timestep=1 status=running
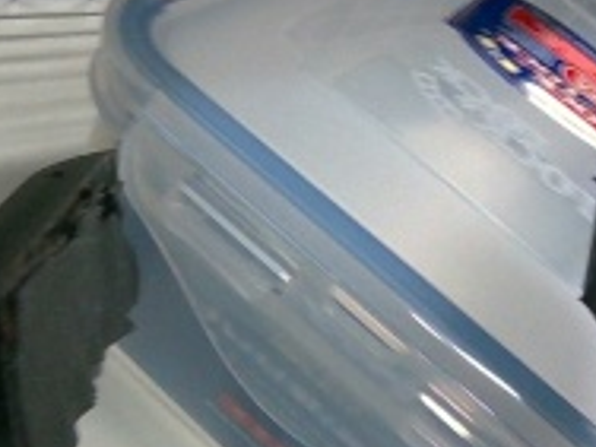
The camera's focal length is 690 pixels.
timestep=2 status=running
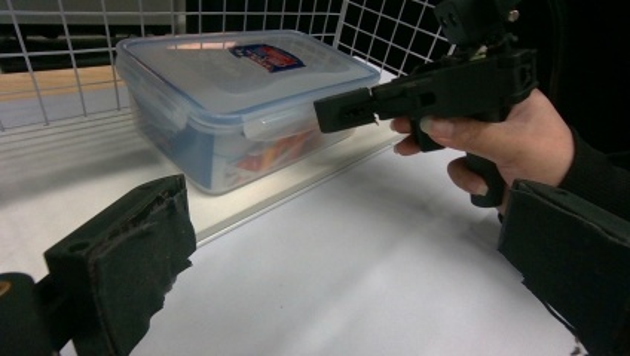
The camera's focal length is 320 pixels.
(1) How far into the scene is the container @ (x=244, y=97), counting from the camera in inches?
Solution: ~8.3 inches.
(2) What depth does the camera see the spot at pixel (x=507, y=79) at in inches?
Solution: ~7.1 inches.
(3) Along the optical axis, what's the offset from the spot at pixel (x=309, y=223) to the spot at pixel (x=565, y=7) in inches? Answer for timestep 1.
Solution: ~3.6 inches.
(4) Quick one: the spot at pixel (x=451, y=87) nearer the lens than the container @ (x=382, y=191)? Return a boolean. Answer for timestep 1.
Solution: False
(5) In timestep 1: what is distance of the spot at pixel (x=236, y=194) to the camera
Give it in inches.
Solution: ~4.0 inches.
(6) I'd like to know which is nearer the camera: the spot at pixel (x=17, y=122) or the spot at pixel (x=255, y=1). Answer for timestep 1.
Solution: The spot at pixel (x=255, y=1).
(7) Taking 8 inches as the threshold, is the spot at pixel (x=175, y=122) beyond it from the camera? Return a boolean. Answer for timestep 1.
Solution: False
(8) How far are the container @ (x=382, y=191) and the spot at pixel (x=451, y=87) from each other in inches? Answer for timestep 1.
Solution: ~1.5 inches.
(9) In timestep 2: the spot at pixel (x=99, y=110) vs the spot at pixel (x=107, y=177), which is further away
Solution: The spot at pixel (x=99, y=110).
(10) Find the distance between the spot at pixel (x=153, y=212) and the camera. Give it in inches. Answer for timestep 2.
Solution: ~2.6 inches.
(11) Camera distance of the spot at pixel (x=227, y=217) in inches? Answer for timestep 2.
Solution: ~8.7 inches.
